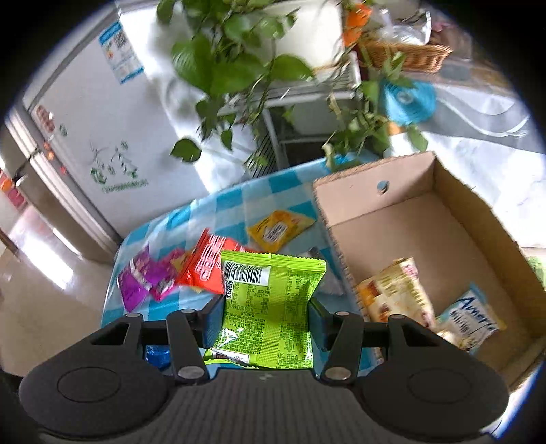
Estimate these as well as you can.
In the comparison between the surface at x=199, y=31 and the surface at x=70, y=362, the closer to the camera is the surface at x=70, y=362.
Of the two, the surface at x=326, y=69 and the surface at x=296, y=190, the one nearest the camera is the surface at x=326, y=69.
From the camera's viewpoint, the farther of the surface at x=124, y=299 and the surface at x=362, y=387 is the surface at x=124, y=299.
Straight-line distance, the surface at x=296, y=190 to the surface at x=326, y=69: 22.4 cm.
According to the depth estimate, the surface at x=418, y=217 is 30.4 cm from the camera.
